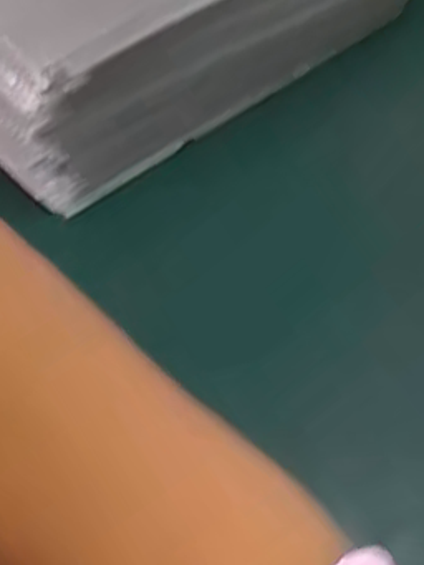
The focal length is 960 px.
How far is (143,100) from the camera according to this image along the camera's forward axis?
578mm

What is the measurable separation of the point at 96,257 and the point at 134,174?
0.079 meters

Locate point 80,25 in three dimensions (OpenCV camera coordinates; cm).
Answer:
(-8.2, -15.9, 58.6)

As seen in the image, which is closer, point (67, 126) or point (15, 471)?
point (15, 471)

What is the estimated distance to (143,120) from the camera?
23.22 inches

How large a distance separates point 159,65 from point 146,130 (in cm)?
4.9

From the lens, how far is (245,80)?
2.092 feet

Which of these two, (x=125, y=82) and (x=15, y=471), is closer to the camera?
(x=15, y=471)

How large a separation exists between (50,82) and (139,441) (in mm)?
286

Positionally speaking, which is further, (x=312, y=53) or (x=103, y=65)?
(x=312, y=53)

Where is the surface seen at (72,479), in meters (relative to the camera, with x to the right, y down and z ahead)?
(-0.042, 0.058, 0.286)

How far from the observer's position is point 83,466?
0.287 metres

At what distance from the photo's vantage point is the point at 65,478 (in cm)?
28.6

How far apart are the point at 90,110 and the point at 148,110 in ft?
0.156

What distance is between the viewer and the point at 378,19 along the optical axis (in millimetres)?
718

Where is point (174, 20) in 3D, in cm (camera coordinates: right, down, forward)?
(-2.2, -15.3, 55.3)

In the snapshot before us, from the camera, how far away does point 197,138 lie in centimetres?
64.0

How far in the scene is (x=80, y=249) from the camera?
0.562 m

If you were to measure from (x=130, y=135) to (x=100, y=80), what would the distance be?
0.059 metres

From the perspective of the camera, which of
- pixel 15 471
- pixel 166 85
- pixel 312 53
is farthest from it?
pixel 312 53

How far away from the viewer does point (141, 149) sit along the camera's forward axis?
23.99 inches

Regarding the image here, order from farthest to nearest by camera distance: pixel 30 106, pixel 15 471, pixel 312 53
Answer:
1. pixel 312 53
2. pixel 30 106
3. pixel 15 471

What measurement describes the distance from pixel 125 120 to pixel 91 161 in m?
0.033
